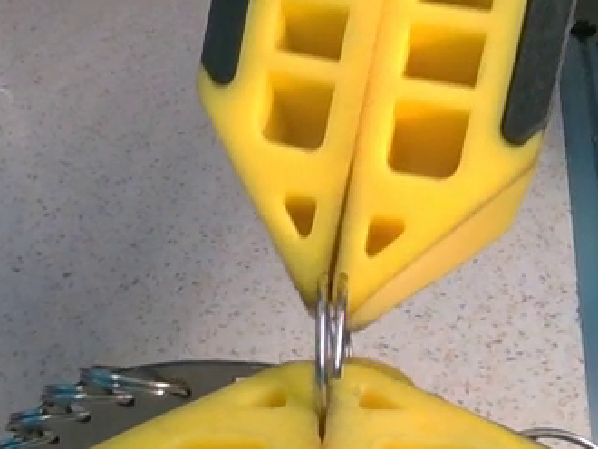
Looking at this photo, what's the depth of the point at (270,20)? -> 10.0 centimeters.
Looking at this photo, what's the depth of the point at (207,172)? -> 48.5 centimeters.
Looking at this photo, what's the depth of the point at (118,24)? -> 65.2 centimeters.
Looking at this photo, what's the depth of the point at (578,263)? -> 41.6 centimeters.
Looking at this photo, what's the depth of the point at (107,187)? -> 47.6 centimeters.
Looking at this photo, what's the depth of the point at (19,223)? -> 45.1 centimeters.
